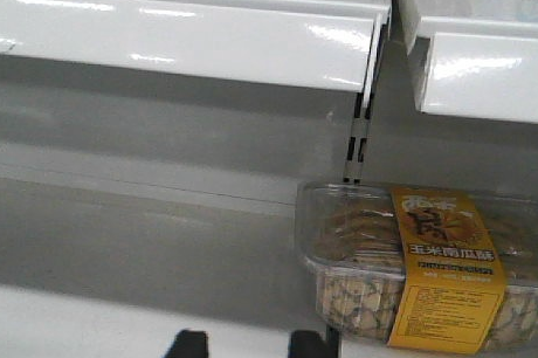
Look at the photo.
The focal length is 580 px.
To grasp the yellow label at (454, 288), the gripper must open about 2.9in.
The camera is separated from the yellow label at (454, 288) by 17.2in.
